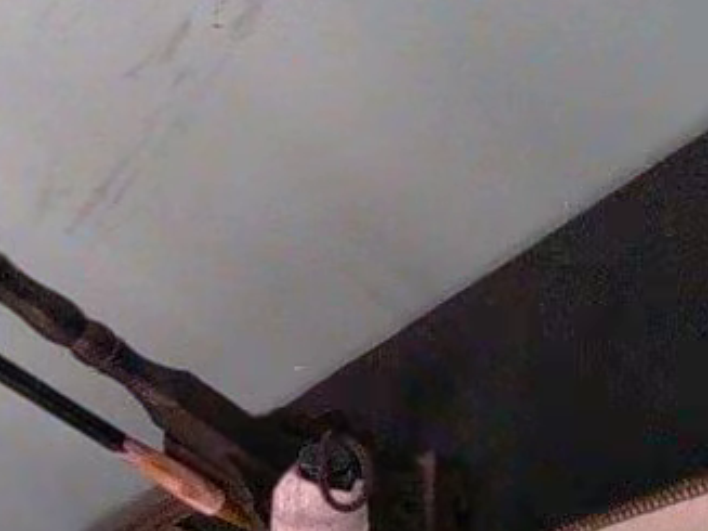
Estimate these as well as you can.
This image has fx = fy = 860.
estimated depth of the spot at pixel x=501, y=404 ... 36cm
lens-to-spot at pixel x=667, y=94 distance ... 36cm
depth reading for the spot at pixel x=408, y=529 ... 30cm
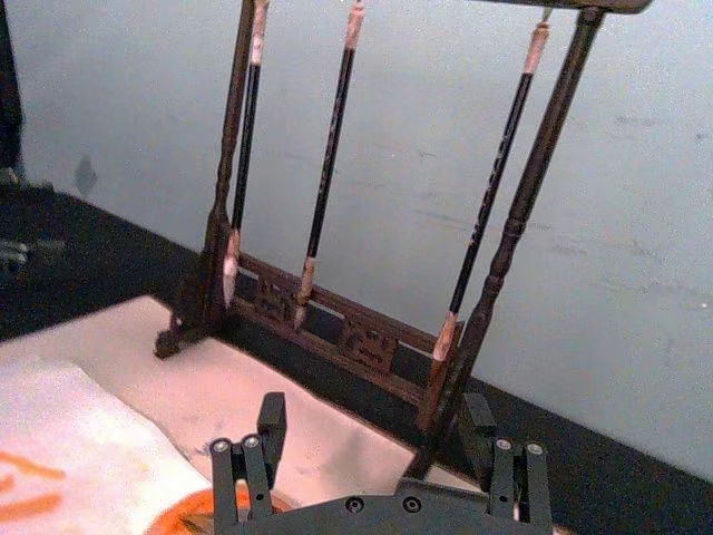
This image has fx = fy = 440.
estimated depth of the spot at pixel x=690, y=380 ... 40cm
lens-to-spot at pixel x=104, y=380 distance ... 37cm
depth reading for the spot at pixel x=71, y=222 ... 69cm
